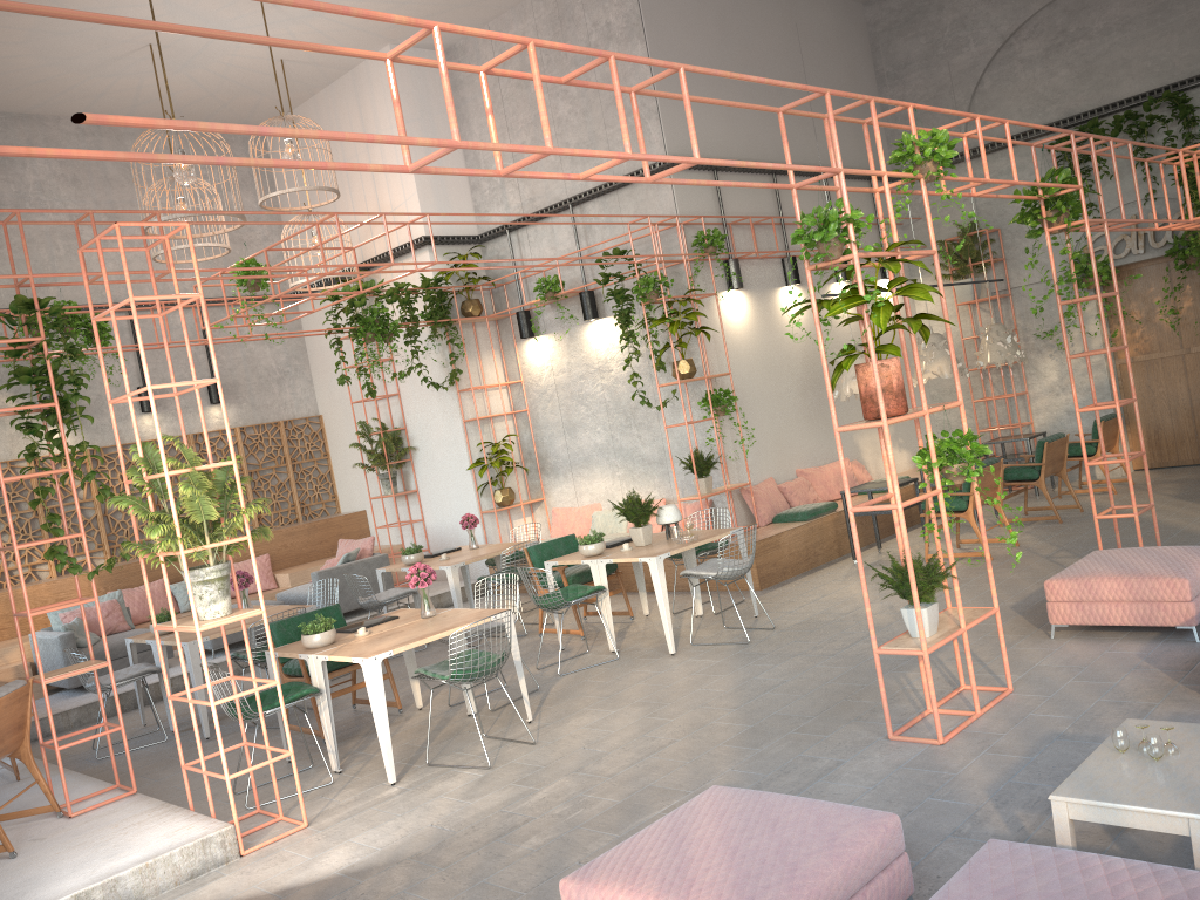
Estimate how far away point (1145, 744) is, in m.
3.83
